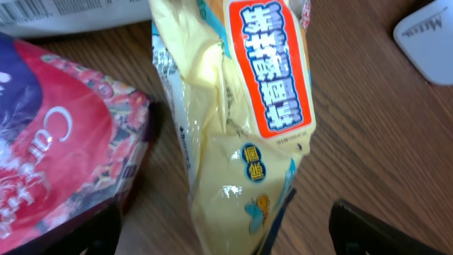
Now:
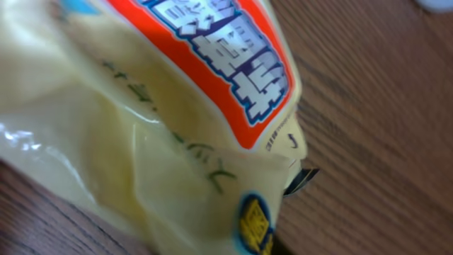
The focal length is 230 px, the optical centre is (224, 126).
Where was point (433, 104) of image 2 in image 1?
[428, 149]
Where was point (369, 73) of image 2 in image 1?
[383, 120]
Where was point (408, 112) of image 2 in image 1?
[408, 152]
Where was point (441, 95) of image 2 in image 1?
[435, 143]
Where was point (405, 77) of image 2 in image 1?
[409, 127]
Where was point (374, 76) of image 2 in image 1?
[386, 123]
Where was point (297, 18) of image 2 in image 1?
[338, 78]
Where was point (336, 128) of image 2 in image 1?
[355, 154]
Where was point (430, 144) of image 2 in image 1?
[423, 177]
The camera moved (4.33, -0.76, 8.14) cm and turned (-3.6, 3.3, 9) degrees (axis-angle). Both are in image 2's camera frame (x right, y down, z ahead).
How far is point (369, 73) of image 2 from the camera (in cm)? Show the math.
Same point in image 1: (383, 120)
Lens distortion: small
With the camera's turn undone = (383, 120) rotated by (3.6, -3.3, -9) degrees = (361, 83)
Parallax in y = 83 − 73 = 10 px
Pixels from centre = 83 − 126 = -43 px
Depth = (focal length × move down − pixels from centre × move ahead) / parallax = (230 × (-0.76) − (-43) × 8.14) / 10 = (-174.8 − (-350.02)) / 10 = 175.22 / 10 = 17.5 cm
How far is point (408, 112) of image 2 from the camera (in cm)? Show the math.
Same point in image 1: (408, 152)
Lens distortion: small
With the camera's turn undone = (408, 152) rotated by (3.6, -3.3, -9) degrees = (388, 110)
Parallax in x = 388 − 408 = -20 px
Pixels from centre = 388 − 224 = 164 px
Depth = (focal length × move right − pixels from centre × move ahead) / parallax = (230 × 4.33 − 164 × 8.14) / (-20) = (995.9 − 1334.96) / (-20) = -339.06 / (-20) = 17.0 cm
